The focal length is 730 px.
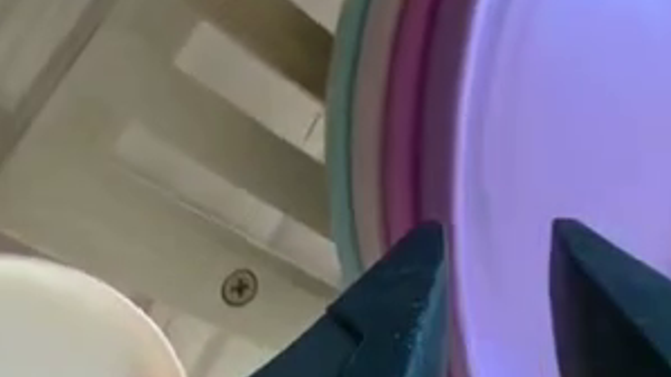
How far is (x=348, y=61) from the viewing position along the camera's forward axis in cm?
13.8

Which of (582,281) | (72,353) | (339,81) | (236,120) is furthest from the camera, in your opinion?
(72,353)

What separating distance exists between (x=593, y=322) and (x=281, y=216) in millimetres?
102

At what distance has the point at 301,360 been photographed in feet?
0.218

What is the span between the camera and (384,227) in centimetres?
13.0

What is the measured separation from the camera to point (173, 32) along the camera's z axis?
0.153 metres

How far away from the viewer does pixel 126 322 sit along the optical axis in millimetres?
338

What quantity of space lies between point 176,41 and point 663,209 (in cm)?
14.7

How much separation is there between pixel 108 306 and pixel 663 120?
0.243 meters

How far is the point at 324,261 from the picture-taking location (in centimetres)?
18.4

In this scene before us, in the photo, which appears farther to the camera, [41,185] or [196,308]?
[196,308]

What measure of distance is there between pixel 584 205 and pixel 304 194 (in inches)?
2.92

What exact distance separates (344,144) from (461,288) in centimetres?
3.7

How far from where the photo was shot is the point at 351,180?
0.452 ft

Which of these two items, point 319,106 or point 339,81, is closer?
point 339,81

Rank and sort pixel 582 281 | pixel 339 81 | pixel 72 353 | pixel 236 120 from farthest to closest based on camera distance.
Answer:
pixel 72 353 > pixel 236 120 > pixel 339 81 > pixel 582 281

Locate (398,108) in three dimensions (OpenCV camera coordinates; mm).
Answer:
(11, -14, 125)

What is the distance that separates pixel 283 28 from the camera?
0.544 ft

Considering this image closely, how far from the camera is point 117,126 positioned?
0.498 feet

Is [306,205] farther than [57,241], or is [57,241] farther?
[306,205]

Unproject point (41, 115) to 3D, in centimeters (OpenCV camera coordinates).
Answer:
(-5.4, -1.4, 14.4)

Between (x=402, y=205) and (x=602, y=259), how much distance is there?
0.045m

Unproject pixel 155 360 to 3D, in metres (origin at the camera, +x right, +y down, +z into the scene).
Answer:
(-0.080, 0.077, 0.352)
